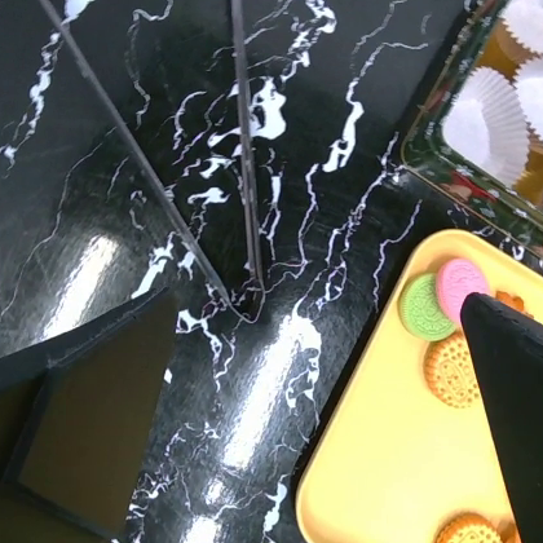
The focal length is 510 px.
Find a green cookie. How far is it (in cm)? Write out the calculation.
Pixel: (423, 317)
Endpoints: (412, 281), (435, 340)
Apparent size = sqrt((435 - 412)^2 + (340 - 281)^2) = 63 px
Actual size: about 4.2 cm
Distance = focal length * actual size / apparent size = 510 * 4.2 / 63 = 34.0 cm
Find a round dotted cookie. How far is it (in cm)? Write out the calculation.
Pixel: (449, 367)
Endpoints: (440, 342), (459, 408)
Apparent size = sqrt((459 - 440)^2 + (408 - 342)^2) = 69 px
Actual size: about 4.5 cm
Distance = focal length * actual size / apparent size = 510 * 4.5 / 69 = 33.3 cm
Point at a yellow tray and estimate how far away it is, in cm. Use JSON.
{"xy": [404, 462], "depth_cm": 32.5}
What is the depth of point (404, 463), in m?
0.325
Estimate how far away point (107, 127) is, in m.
0.293
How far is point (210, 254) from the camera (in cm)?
30.4
